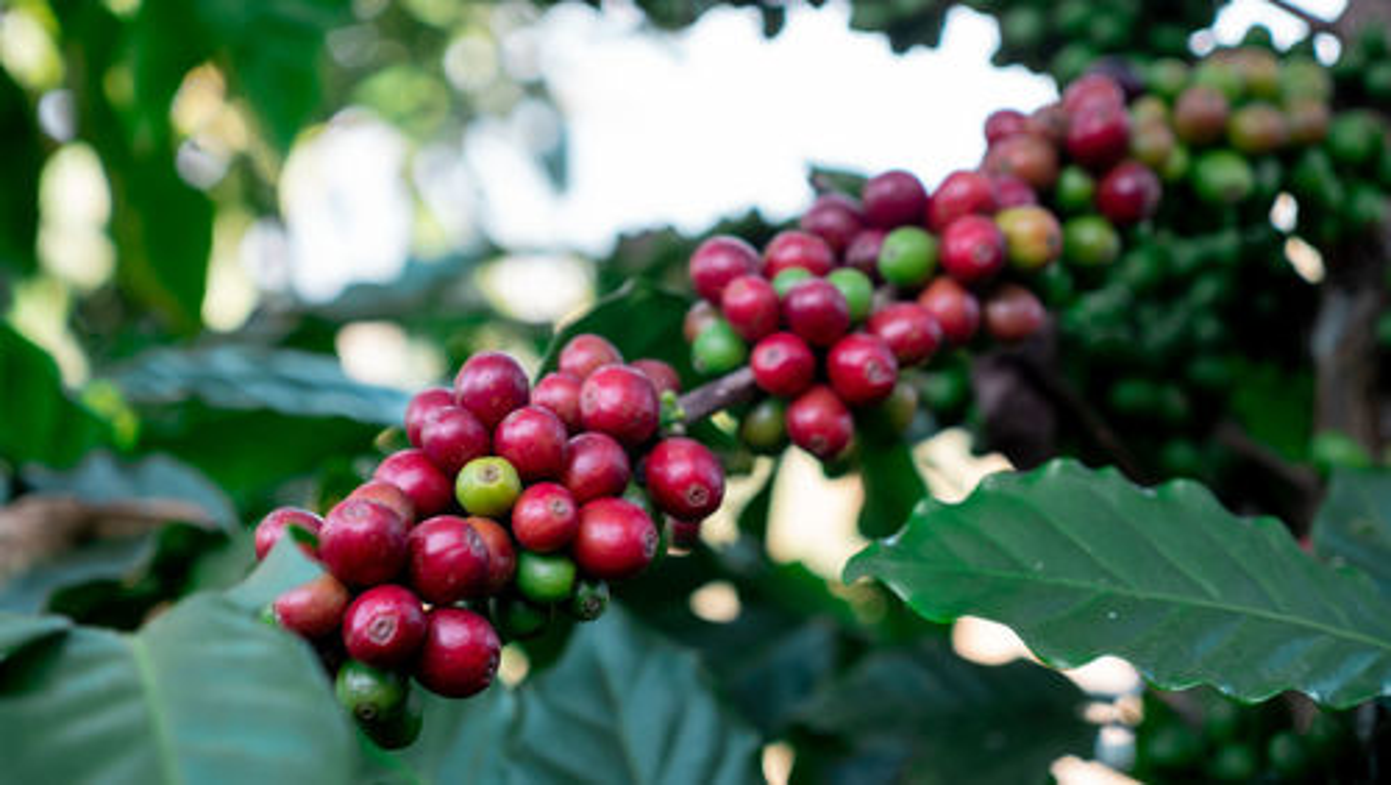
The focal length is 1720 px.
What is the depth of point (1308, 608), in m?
0.30
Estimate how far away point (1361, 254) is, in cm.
43.5
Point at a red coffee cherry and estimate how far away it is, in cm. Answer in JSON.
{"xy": [457, 652], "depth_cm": 26.0}
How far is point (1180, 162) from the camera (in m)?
0.38
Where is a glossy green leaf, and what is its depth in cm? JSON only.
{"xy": [260, 382], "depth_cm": 47.5}
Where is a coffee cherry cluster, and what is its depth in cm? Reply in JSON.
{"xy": [491, 524], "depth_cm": 27.4}
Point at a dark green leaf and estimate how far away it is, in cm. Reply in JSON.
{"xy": [137, 485], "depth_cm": 49.4}
